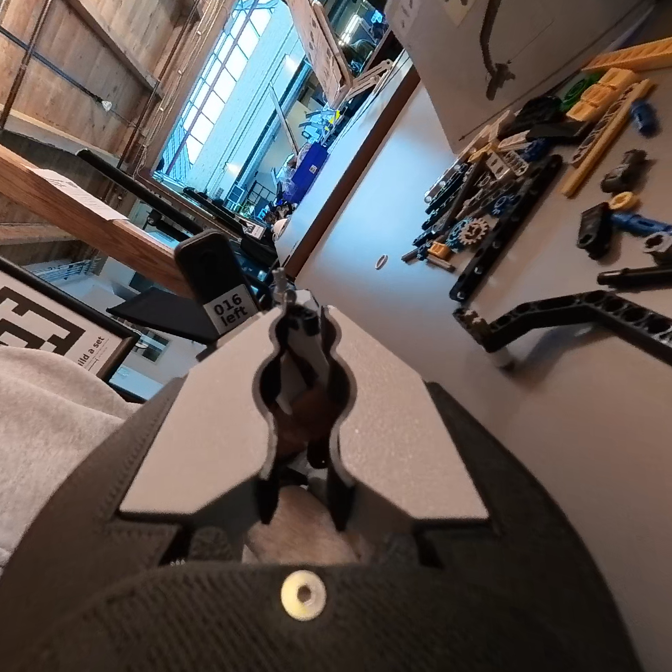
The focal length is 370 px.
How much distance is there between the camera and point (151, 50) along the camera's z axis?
15.251ft

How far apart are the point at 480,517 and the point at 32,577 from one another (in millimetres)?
72

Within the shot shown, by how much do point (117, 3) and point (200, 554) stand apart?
218.28 inches

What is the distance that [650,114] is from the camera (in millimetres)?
164

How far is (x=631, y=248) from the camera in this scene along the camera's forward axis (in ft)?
0.460

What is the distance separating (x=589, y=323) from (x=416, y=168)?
14.23 inches

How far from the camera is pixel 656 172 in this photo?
15.0 centimetres

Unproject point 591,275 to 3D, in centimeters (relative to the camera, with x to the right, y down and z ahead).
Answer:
(9.5, -2.2, 14.8)

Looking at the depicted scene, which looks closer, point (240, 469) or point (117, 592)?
point (117, 592)

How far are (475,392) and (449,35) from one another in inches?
10.54

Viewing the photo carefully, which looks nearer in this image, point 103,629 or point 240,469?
point 103,629

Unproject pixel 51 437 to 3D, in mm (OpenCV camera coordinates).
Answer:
(-194, 69, 233)

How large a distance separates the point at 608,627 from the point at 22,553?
0.087 meters

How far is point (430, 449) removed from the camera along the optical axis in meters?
0.077

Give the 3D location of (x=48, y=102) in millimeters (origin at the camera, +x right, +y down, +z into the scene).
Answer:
(-2980, -2400, 3600)

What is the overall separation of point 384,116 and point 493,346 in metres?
0.781

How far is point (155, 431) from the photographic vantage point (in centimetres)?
7.6

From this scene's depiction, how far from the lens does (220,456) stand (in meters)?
0.072

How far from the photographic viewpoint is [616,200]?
0.502 feet

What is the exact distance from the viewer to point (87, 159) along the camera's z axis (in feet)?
2.411
